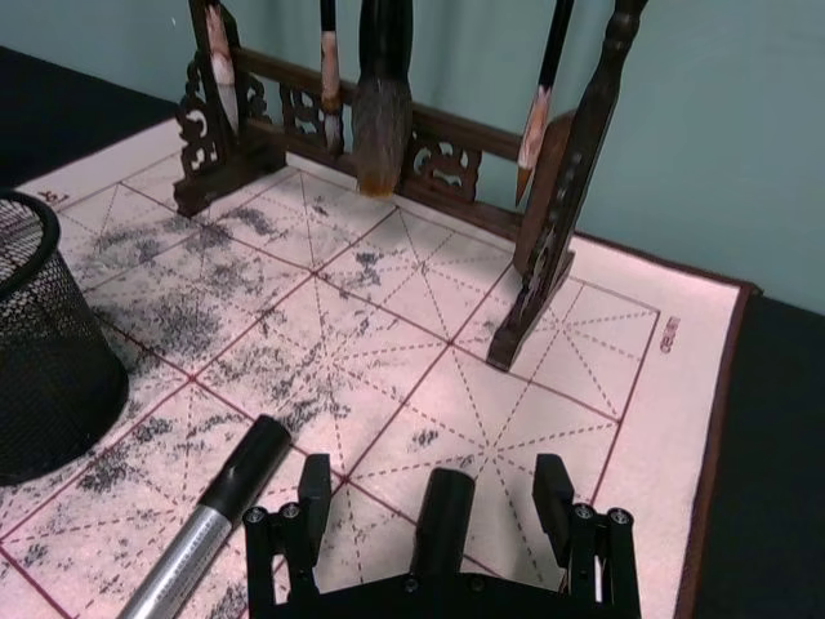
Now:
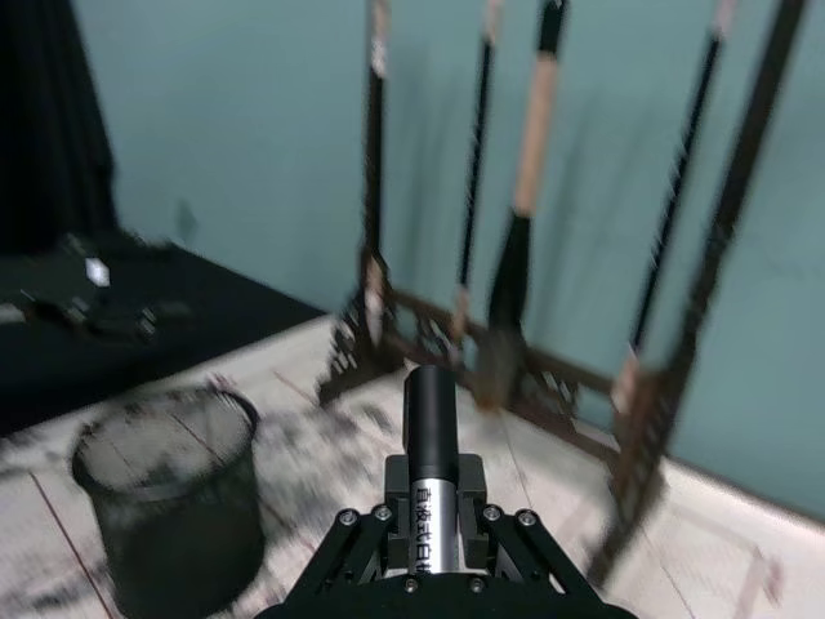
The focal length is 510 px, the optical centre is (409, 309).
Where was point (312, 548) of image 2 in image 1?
[185, 372]
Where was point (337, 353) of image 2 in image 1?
[187, 144]
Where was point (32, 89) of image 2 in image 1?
out of view
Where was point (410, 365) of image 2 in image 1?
[292, 161]
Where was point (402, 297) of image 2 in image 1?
[259, 62]
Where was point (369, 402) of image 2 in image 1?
[242, 205]
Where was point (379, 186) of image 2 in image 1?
out of view
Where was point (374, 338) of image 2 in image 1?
[231, 119]
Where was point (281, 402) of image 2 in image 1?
[132, 215]
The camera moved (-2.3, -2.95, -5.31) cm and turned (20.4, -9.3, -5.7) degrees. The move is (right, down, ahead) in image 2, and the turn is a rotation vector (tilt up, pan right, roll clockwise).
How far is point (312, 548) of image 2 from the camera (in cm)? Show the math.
Match in image 1: (185, 372)
Lens distortion: small
Corrected for the turn = (185, 372) rotated by (-20.4, 9.3, 5.7) degrees = (246, 543)
Parallax in x = 246 - 312 = -66 px
Pixels from centre = 246 - 409 = -163 px
Depth = (focal length × move right - pixels from centre × move ahead) / parallax = (510 × (-2.3) - (-163) × (-5.31)) / (-66) = (-1173 - 865.53) / (-66) = -2038.53 / (-66) = 30.9 cm
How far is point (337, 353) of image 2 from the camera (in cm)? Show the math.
Match in image 1: (187, 144)
Lens distortion: small
Corrected for the turn = (187, 144) rotated by (-20.4, 9.3, 5.7) degrees = (296, 320)
Parallax in x = 296 - 337 = -41 px
Pixels from centre = 296 - 409 = -113 px
Depth = (focal length × move right - pixels from centre × move ahead) / parallax = (510 × (-2.3) - (-113) × (-5.31)) / (-41) = (-1173 - 600.03) / (-41) = -1773.03 / (-41) = 43.2 cm
